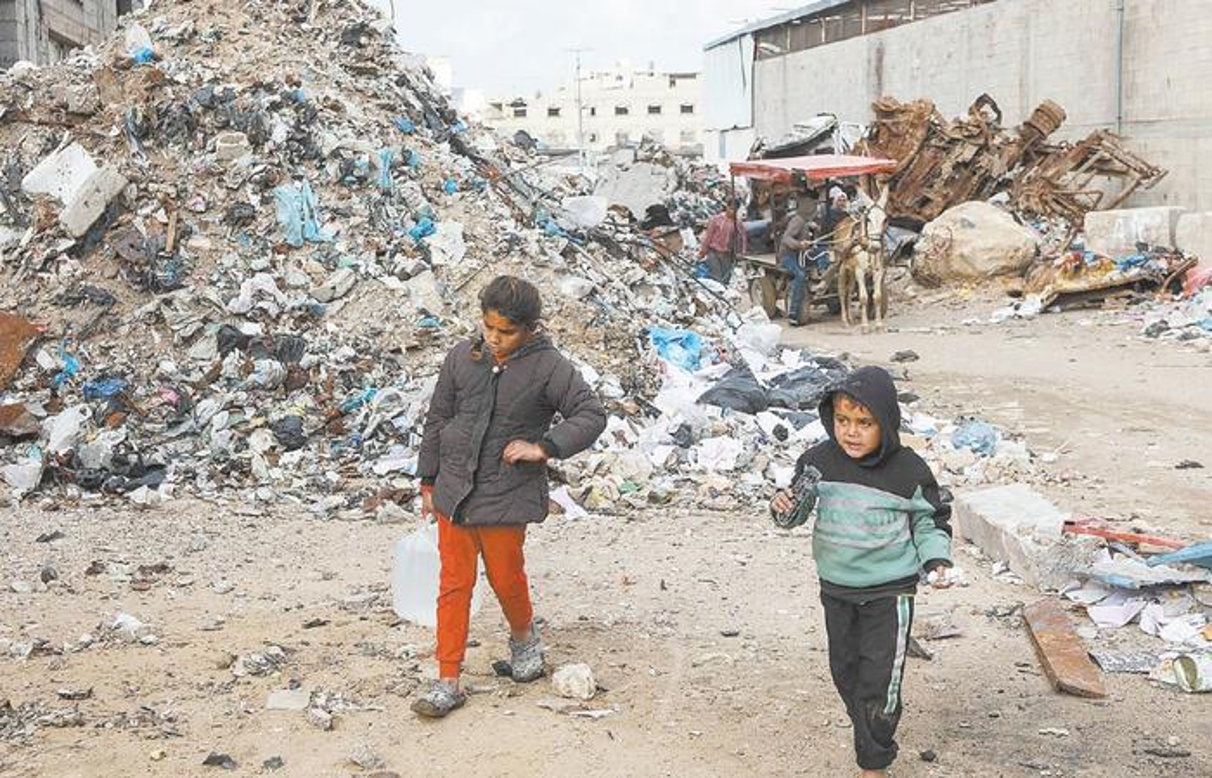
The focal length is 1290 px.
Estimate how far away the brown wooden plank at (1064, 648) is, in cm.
449.6
